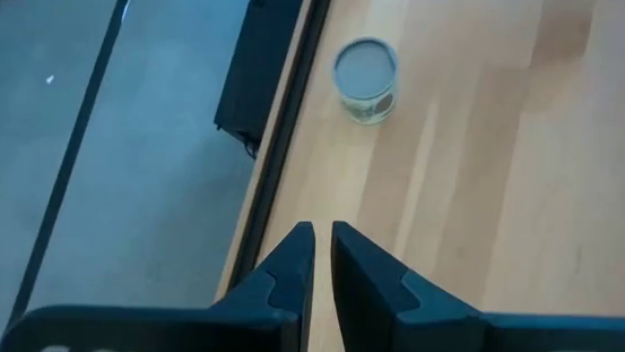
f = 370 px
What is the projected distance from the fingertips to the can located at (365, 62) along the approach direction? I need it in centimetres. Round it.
~28 cm
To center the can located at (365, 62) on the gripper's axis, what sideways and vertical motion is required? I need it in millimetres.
right by 67 mm, up by 35 mm
